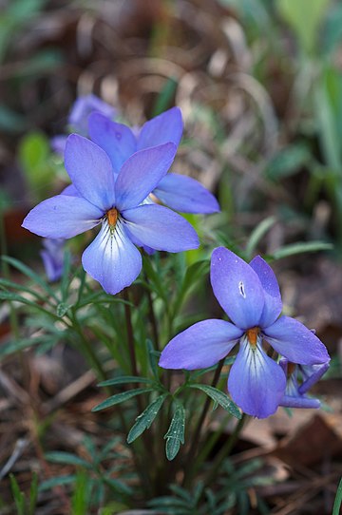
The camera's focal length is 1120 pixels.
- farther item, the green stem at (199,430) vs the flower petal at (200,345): the green stem
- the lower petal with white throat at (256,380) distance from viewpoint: 21.4 cm
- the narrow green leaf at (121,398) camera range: 22.9 cm
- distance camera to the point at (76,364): 34.6 cm
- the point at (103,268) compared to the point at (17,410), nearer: the point at (103,268)
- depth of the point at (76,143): 21.7 cm
